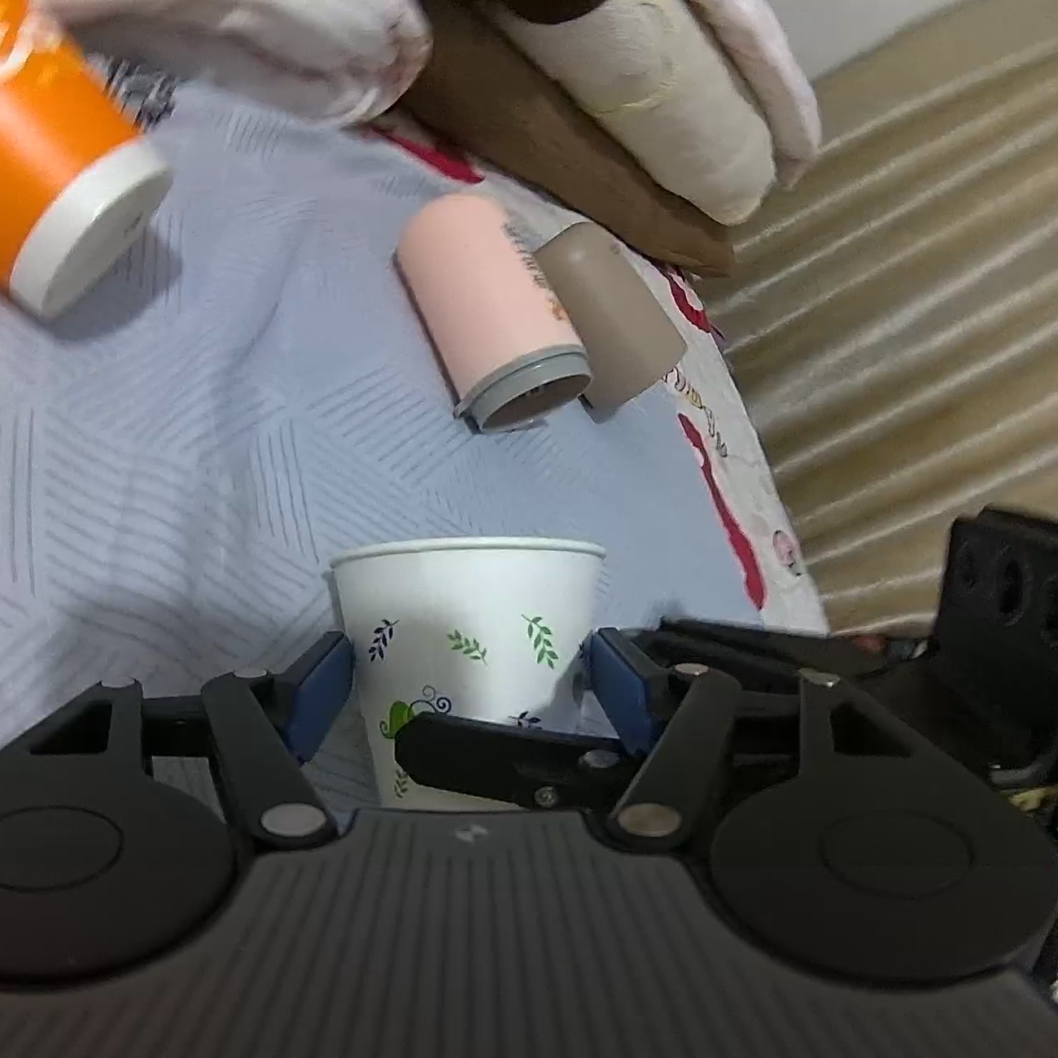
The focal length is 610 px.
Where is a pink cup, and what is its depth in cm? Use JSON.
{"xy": [483, 300], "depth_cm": 25.8}
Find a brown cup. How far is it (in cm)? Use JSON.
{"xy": [611, 318], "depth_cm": 34.2}
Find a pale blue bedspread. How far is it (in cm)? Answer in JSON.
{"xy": [52, 487], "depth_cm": 13.9}
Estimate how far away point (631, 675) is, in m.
0.117
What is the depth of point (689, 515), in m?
0.451
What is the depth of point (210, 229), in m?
0.214
